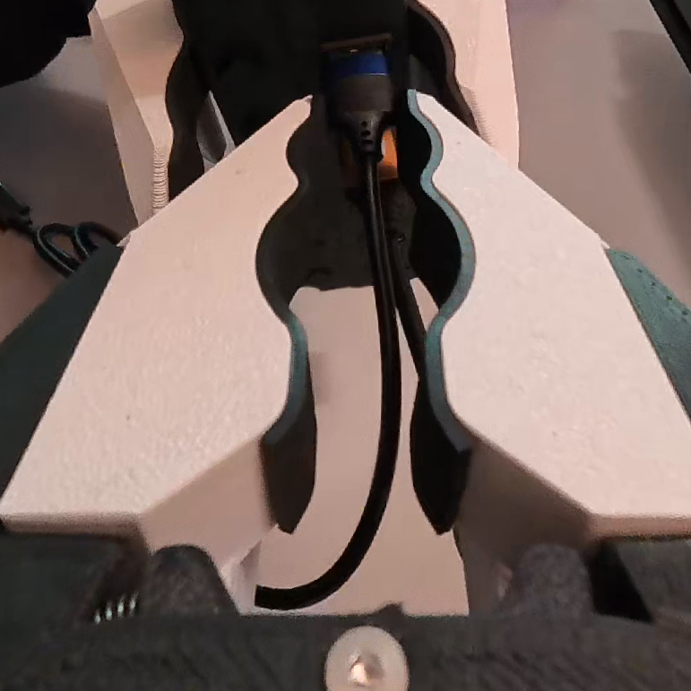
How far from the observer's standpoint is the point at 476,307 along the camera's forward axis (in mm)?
86

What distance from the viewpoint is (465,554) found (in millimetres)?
316

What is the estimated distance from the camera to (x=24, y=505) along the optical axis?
7.0 cm

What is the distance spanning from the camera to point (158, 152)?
138 mm

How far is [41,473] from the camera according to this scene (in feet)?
0.24

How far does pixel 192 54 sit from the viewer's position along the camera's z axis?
144 mm

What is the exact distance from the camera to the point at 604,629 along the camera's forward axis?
0.06m

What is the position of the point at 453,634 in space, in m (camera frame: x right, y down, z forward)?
(0.008, 0.019, 0.058)

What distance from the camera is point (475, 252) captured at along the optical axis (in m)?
0.09

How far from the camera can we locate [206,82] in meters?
0.15
